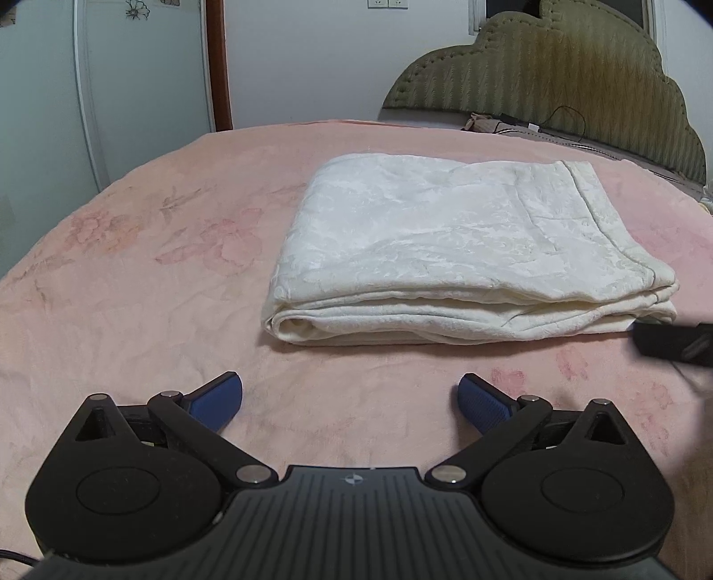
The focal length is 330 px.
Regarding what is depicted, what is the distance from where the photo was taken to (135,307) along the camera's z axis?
169mm

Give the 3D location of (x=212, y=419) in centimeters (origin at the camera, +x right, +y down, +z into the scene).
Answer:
(-5.1, 4.2, 10.5)

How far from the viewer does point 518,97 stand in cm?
114.4

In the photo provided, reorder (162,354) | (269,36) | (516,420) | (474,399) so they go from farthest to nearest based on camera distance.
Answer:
(269,36)
(162,354)
(474,399)
(516,420)

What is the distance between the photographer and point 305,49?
112.5 cm

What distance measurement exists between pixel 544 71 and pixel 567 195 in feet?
4.58

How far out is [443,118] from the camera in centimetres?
127.8

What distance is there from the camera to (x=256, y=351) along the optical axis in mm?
152

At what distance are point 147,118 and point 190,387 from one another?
1057mm

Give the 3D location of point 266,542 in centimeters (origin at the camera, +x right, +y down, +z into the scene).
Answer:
(-1.5, 4.0, 4.2)

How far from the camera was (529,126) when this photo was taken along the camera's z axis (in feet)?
3.77

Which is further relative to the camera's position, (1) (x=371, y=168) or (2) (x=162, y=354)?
(1) (x=371, y=168)

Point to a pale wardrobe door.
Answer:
(133,80)

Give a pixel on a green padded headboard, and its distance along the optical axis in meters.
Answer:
[557,67], 1.005 meters

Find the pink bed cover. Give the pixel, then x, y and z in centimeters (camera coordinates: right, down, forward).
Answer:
(147, 285), at (-13.7, -1.0, 18.6)

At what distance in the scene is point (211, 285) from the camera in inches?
7.43

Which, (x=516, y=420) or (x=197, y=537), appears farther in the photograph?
(x=516, y=420)

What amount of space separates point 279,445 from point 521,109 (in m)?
1.60

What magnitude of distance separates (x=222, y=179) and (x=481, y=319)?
0.32 metres

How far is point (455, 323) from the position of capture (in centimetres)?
14.5
